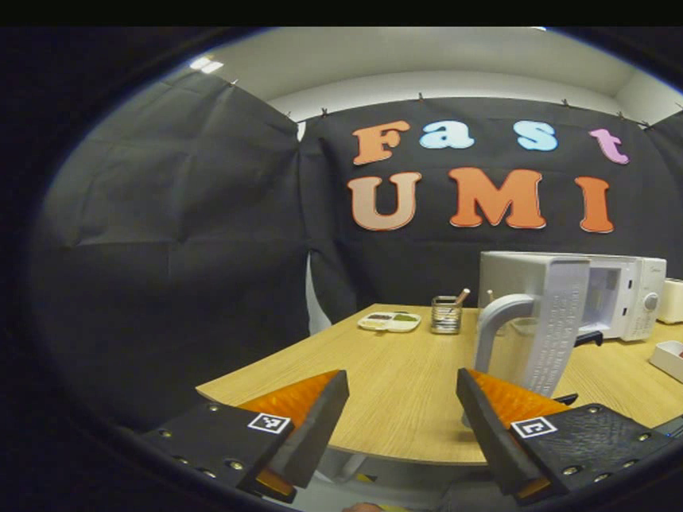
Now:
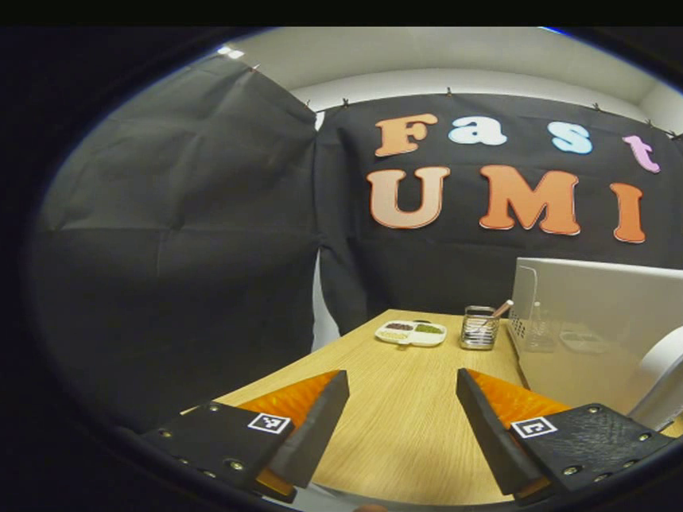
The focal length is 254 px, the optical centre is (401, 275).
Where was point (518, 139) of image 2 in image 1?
[484, 141]
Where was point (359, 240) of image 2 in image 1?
[344, 242]
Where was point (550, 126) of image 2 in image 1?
[516, 125]
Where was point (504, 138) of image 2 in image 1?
[471, 141]
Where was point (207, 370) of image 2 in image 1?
[212, 365]
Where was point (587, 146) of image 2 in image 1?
[552, 143]
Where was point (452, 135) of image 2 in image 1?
[422, 141]
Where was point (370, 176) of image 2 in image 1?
[350, 184]
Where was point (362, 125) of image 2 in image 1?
[340, 134]
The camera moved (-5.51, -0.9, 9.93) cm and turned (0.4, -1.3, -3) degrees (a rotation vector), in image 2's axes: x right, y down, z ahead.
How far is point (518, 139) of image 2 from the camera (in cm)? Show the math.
Match in image 1: (484, 141)
Lens distortion: too large to triangulate
Depth by eye ≈ 80.4 cm
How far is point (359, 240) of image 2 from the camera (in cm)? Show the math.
Match in image 1: (344, 242)
Lens distortion: small
Without the rotation = (344, 242) rotated by (-0.4, 1.3, 3) degrees = (352, 241)
Parallax in x = 352 - 359 = -7 px, too small to triangulate
Depth by eye ≈ 105.4 cm
